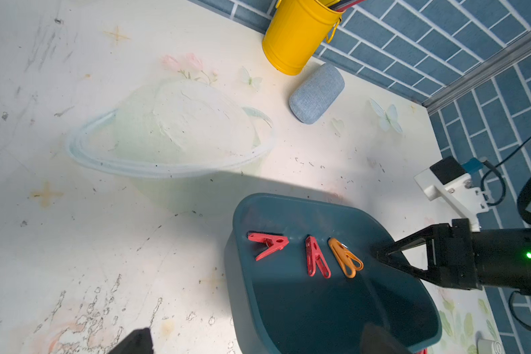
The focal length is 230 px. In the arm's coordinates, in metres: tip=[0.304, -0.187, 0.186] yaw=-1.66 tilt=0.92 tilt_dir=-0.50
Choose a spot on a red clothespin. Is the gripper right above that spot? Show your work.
Red clothespin: at (313, 252)
Going straight down, the gripper lands at: (181, 306)
Gap right in the picture ≈ 0.156 m
Gap up in the picture ≈ 0.056 m
Picture right, in the arm's axes = (cos(yaw), sin(yaw)) = (cos(-1.66), sin(-1.66)) = (-0.089, -0.996)
Picture up, in the arm's axes = (-sin(yaw), cos(yaw)) = (0.996, -0.089)
Move = gap right × picture right + gap up × picture up = 0.156 × (-0.089, -0.996) + 0.056 × (0.996, -0.089) = (0.042, -0.160) m
New position = tip + move = (0.304, -0.187) + (0.042, -0.160) = (0.346, -0.347) m
Distance to move = √(0.042² + (-0.160)²) = 0.165 m
Lined up (within 0.02 m)? 0.165 ≥ 0.02, so no
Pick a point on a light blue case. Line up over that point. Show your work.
Light blue case: at (315, 94)
Going straight down, the gripper lands at: (181, 306)
Gap right in the picture ≈ 0.186 m
Gap up in the picture ≈ 0.311 m
Picture right, in the arm's axes = (cos(yaw), sin(yaw)) = (cos(-1.66), sin(-1.66)) = (-0.089, -0.996)
Picture up, in the arm's axes = (-sin(yaw), cos(yaw)) = (0.996, -0.089)
Move = gap right × picture right + gap up × picture up = 0.186 × (-0.089, -0.996) + 0.311 × (0.996, -0.089) = (0.293, -0.213) m
New position = tip + move = (0.304, -0.187) + (0.293, -0.213) = (0.597, -0.400) m
Distance to move = √(0.293² + (-0.213)²) = 0.362 m
Already lined up (within 0.02 m)? 0.362 ≥ 0.02, so no
